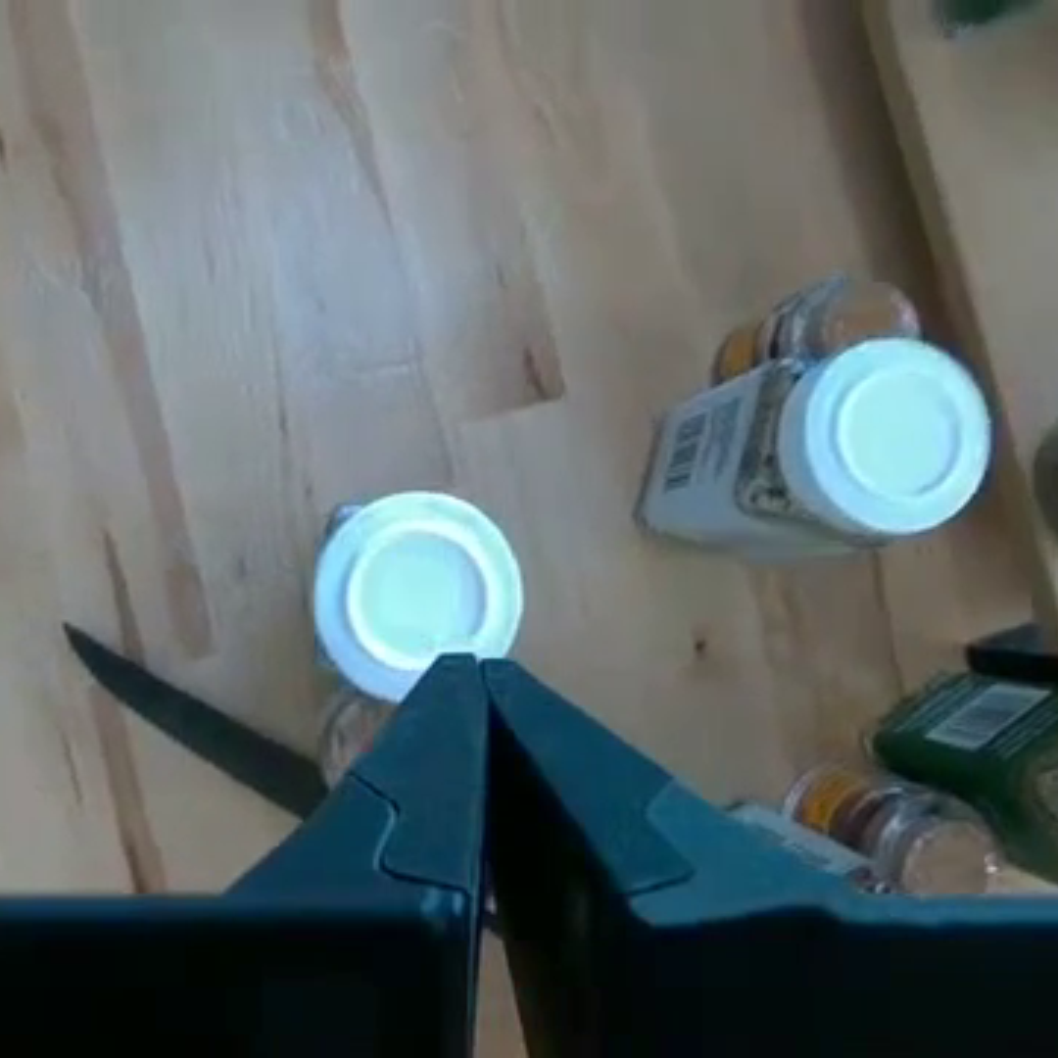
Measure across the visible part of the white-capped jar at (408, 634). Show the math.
Actual span ≈ 4.3 cm
Edge pixels: (317, 640), (520, 628)
Span in pixels = √((520 − 317)² + (640 − 628)²) = 203 px
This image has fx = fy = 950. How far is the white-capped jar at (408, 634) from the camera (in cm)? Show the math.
Distance = focal length × actual span ÷ span in pixels = 950 × 4.3 ÷ 203 = 20.1 cm
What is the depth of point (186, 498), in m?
0.303
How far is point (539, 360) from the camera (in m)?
0.315
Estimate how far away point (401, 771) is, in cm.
7.5
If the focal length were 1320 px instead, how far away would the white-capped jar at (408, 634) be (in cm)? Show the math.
Distance = focal length × actual span ÷ span in pixels = 1320 × 4.3 ÷ 203 = 28.0 cm
